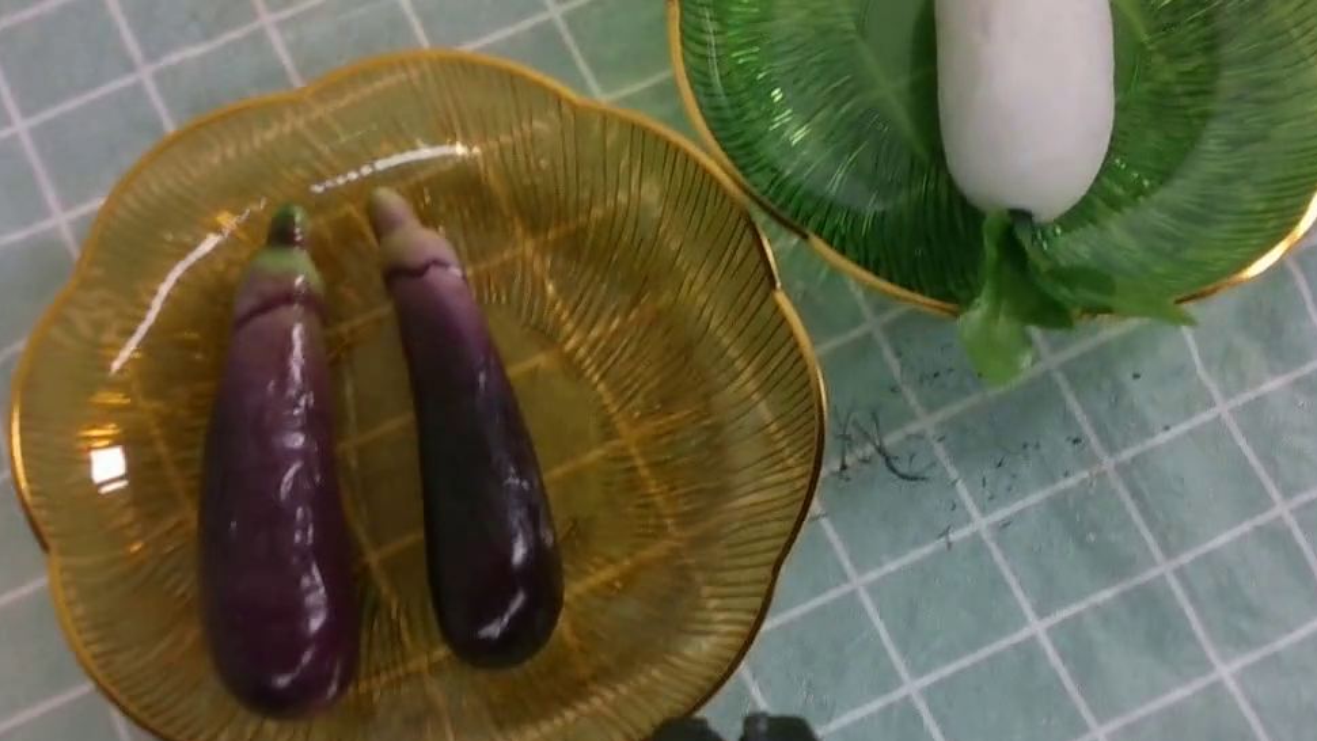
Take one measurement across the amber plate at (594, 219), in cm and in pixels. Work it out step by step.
Actual size ≈ 24.3 cm
Edge pixels: (51, 580), (780, 290)
Size in pixels = sqrt((780 - 51)^2 + (580 - 290)^2) = 785 px
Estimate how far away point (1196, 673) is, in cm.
40.8
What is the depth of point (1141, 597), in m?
0.413
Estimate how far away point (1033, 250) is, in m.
0.390
